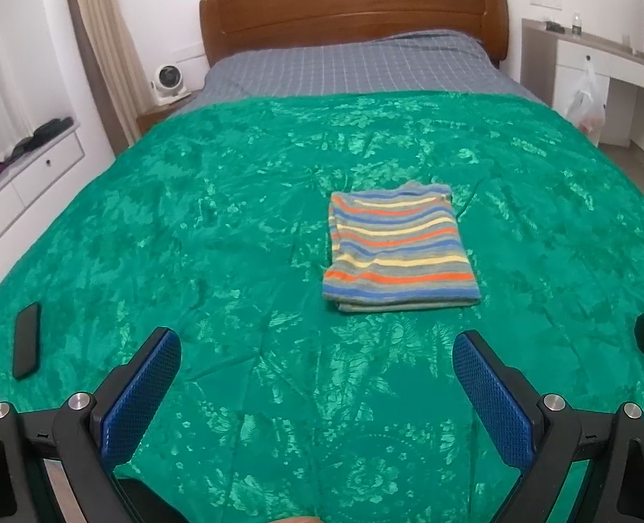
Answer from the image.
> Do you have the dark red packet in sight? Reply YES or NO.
NO
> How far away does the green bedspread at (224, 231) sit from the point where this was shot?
53.4 cm
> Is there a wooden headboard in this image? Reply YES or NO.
YES
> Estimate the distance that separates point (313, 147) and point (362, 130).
14.7 cm
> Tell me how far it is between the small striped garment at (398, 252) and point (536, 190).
34.5 cm
